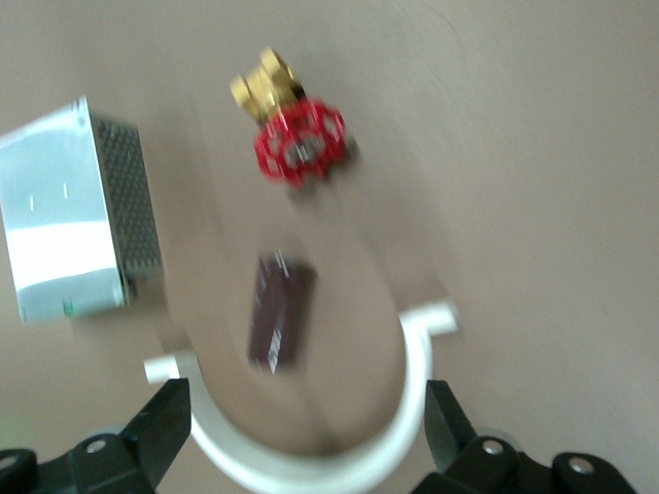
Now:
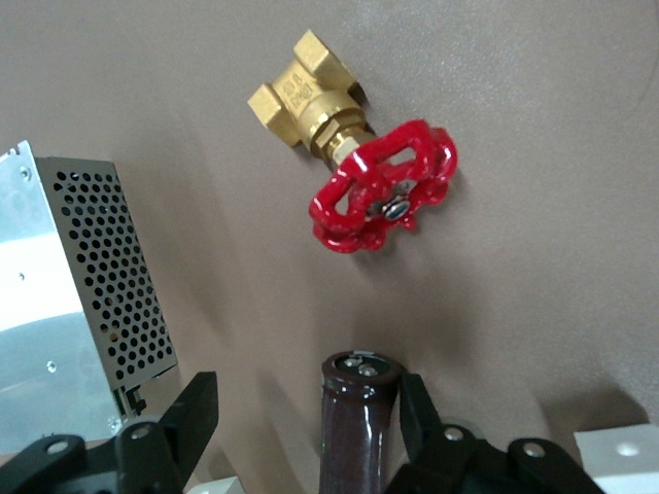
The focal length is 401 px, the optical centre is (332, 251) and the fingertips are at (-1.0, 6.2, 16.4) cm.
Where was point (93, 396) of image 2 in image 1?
[104, 276]
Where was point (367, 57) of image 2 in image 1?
[308, 70]
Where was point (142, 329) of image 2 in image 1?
[142, 240]
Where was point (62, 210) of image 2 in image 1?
[102, 149]
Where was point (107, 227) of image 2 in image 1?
[128, 167]
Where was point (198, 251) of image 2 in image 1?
[188, 190]
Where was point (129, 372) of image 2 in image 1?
[130, 265]
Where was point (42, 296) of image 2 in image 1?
[80, 207]
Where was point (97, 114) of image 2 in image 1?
[131, 91]
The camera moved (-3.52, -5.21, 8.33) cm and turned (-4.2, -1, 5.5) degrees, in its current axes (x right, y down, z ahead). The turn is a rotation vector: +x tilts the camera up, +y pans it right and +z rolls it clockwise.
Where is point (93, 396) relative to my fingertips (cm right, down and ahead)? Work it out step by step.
Match in image 1: (104, 276)
Lens distortion: small
With the camera's turn undone = (104, 276) rotated by (4.2, 1, -5.5) degrees = (116, 268)
Parallax in y = 268 - 396 = -128 px
Pixels from centre = 268 - 251 = 17 px
Depth = (focal length * move down - pixels from centre * move ahead) / parallax = (401 * (-5.21) - 17 * 8.33) / (-128) = (-2089.21 - 141.61) / (-128) = -2230.82 / (-128) = 17.4 cm
Right of the camera: about -10.5 cm
Down from the camera: about 6.4 cm
Offset = (right, down, depth) - fingertips = (-10.5, 6.4, 17.4) - (-1.0, 6.2, 16.4) = (-9.5, 0.2, 1.0) cm
Would the fingertips close on that exact spot? no
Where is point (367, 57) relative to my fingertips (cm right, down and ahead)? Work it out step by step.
Match in image 1: (308, 70)
Lens distortion: small
With the camera's turn undone = (308, 70) rotated by (4.2, 1, -5.5) degrees = (295, 37)
Parallax in x = 295 - 367 = -72 px
Pixels from centre = 295 - 332 = -37 px
Depth = (focal length * move right - pixels from centre * move ahead) / parallax = (401 * (-3.52) - (-37) * 8.33) / (-72) = (-1411.52 - (-308.21)) / (-72) = -1103.31 / (-72) = 15.3 cm
Right of the camera = (x - centre x) * depth / focal length = (367 - 332) * 15.3 / 401 = 1.3 cm
Down from the camera = (y - centre y) * depth / focal length = (57 - 251) * 15.3 / 401 = -7.4 cm
Offset = (right, down, depth) - fingertips = (1.3, -7.4, 15.3) - (-1.0, 6.2, 16.4) = (2.3, -13.6, -1.1) cm
Would the fingertips close on that exact spot? no
